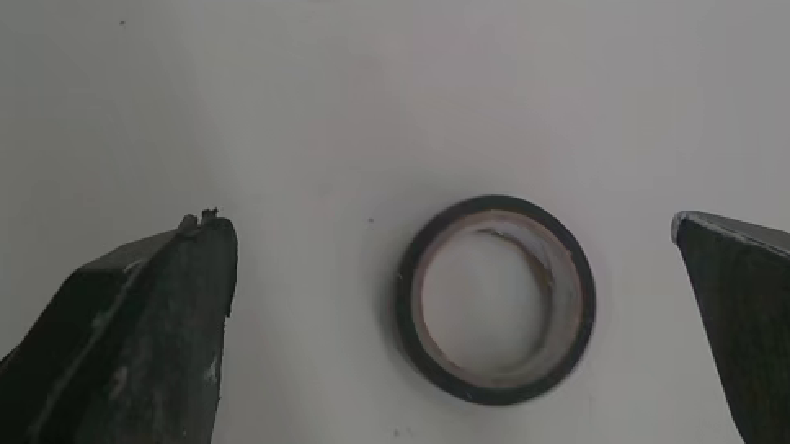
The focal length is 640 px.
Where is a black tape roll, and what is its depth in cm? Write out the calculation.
Pixel: (555, 258)
Opposite edges: (495, 196), (495, 405)
Apparent span = 405 - 196 = 209 px
True span ≈ 5.1 cm
Distance from the camera = focal length · true span / apparent span = 640 · 5.1 / 209 = 15.6 cm
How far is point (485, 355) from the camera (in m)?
0.16
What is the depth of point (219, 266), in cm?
9.4
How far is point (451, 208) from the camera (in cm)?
16.7
